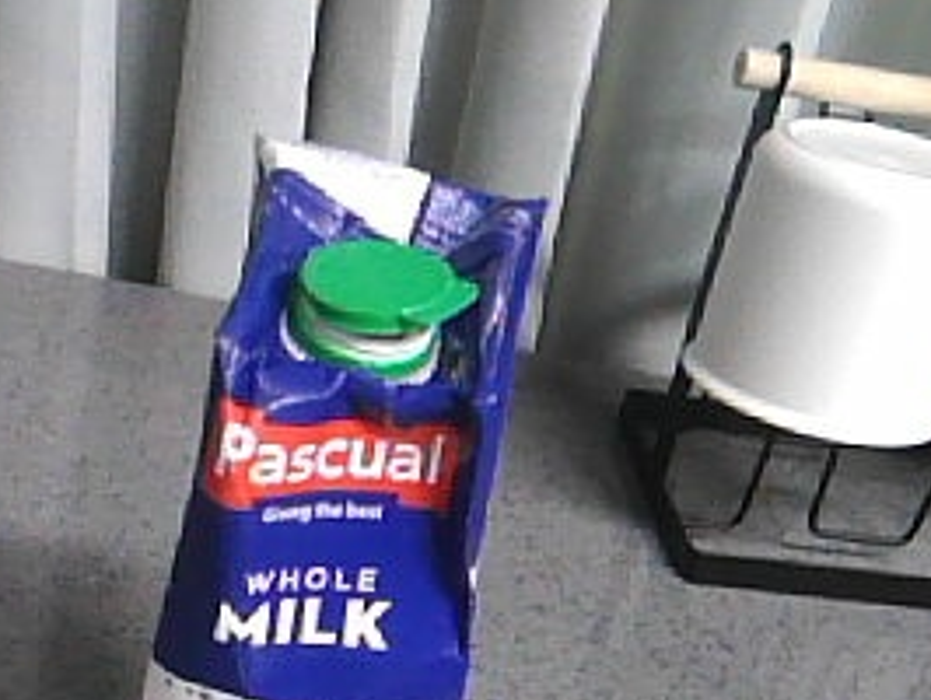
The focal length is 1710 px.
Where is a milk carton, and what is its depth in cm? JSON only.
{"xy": [313, 642], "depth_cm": 35.3}
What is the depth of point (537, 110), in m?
0.758
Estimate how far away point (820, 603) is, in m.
0.652
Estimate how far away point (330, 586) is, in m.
0.350
